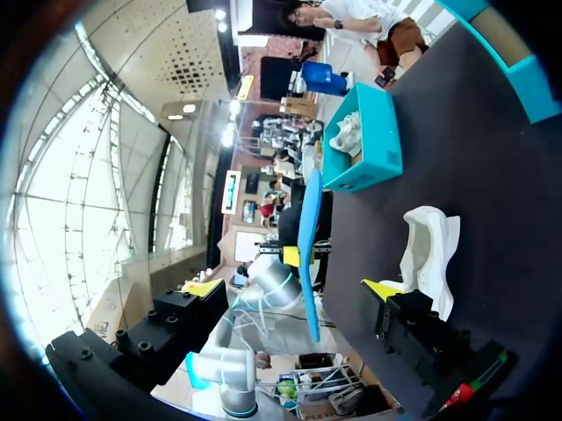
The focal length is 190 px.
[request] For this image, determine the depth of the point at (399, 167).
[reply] approx. 0.453m
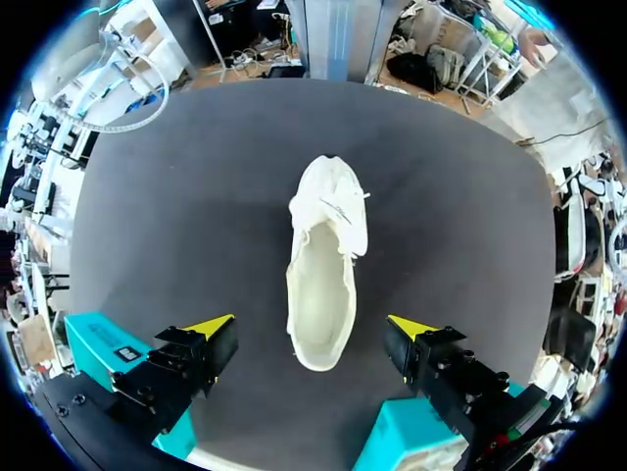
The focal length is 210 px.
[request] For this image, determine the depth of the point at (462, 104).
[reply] approx. 1.163m
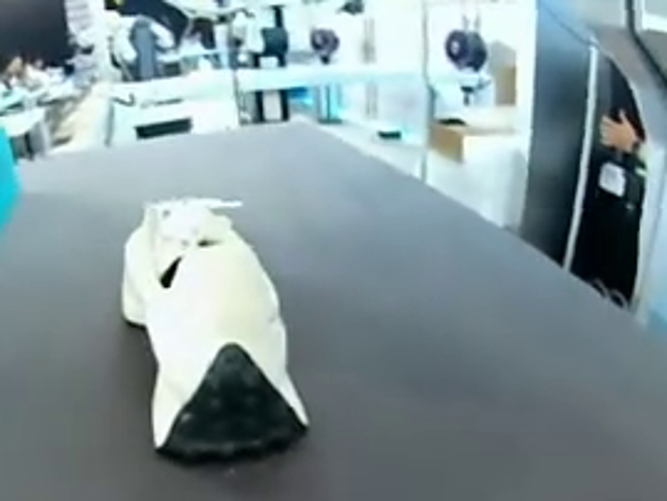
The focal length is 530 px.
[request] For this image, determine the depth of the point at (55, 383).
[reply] approx. 0.338m
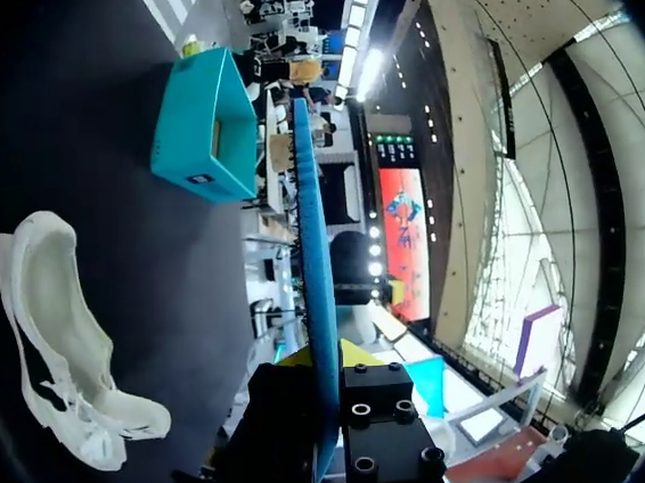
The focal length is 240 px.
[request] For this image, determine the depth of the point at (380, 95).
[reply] approx. 6.321m
